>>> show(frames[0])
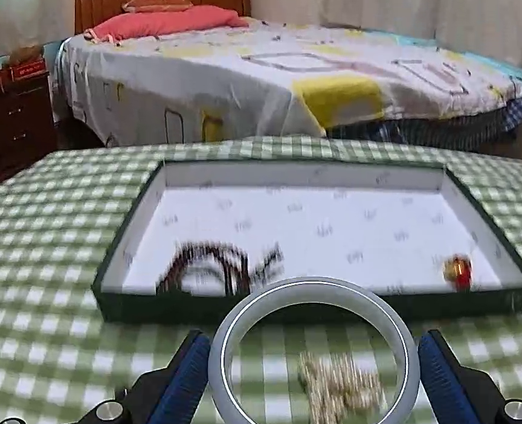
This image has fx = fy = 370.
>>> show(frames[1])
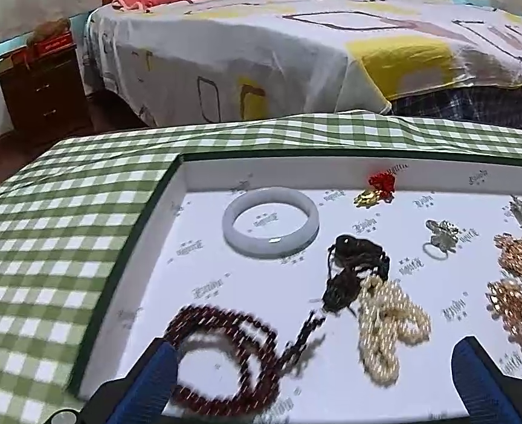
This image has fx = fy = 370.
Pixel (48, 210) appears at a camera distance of 32.4cm.
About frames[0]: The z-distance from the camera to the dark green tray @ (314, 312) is 23.7cm.
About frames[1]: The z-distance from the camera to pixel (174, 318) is 20.6cm.
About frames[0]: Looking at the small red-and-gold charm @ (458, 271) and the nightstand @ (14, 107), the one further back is the nightstand.
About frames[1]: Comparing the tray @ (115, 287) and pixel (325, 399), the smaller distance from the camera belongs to pixel (325, 399).
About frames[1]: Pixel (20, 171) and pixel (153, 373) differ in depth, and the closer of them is pixel (153, 373).
